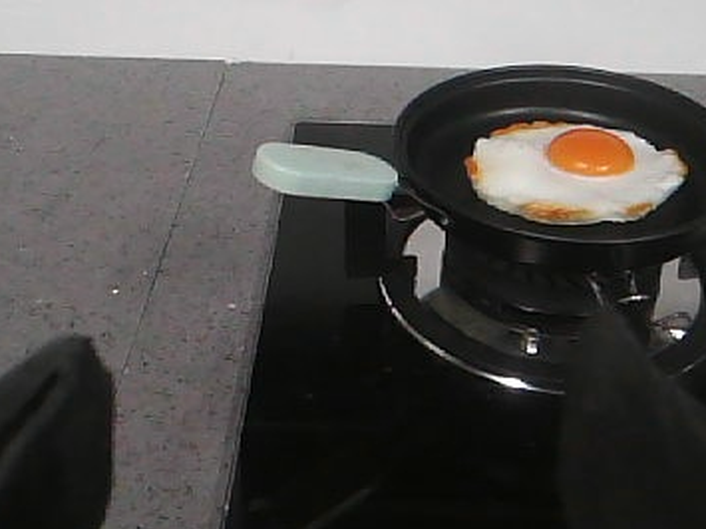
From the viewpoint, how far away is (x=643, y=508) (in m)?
0.103

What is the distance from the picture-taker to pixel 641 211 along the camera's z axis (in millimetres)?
448

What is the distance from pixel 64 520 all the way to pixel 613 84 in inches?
18.25

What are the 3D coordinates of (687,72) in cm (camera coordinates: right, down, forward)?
(25.1, -14.4, 72.9)

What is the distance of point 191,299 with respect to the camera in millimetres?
510

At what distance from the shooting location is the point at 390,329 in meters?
0.486

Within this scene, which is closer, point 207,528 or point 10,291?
point 207,528

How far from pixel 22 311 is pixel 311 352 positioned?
151 mm

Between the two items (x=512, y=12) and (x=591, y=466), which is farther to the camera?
(x=512, y=12)

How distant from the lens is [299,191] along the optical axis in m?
0.393

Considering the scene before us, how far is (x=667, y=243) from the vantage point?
1.335 feet

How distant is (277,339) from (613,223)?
169mm

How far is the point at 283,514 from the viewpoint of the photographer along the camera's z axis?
1.304ft

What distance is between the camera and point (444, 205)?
1.398ft

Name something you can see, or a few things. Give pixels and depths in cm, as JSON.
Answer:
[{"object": "fried egg", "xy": [577, 170], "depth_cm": 46.9}]

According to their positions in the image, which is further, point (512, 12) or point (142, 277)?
point (512, 12)

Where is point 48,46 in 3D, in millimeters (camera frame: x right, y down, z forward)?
(-231, -165, 739)

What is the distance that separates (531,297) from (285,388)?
0.122m
